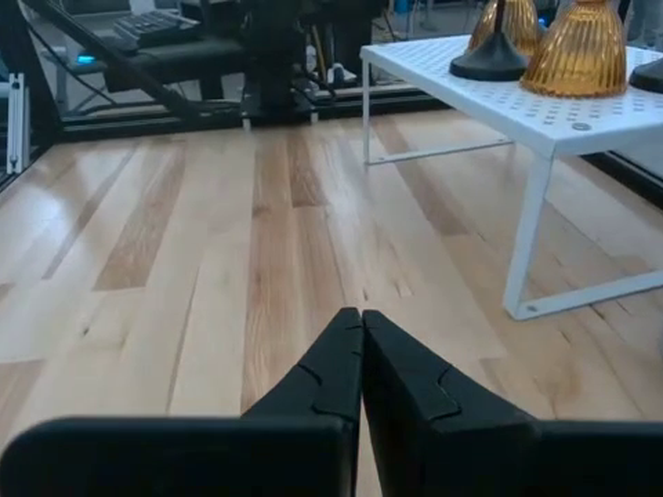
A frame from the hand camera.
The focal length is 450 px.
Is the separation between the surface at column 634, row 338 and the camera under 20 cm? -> no
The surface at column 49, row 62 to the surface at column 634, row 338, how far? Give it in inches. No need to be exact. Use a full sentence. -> The surface at column 49, row 62 and the surface at column 634, row 338 are 31 in apart.
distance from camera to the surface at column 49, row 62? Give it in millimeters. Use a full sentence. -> The camera is separated from the surface at column 49, row 62 by 652 mm.
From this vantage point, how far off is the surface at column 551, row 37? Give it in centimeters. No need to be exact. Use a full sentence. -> Seen from the camera, the surface at column 551, row 37 lies at a depth of 31 cm.
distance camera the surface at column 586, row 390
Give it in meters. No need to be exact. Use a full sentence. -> Relative to the camera, the surface at column 586, row 390 sits at a depth of 0.27 m.
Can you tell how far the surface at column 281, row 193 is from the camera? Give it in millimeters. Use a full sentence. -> The distance between the lens and the surface at column 281, row 193 is 510 mm.
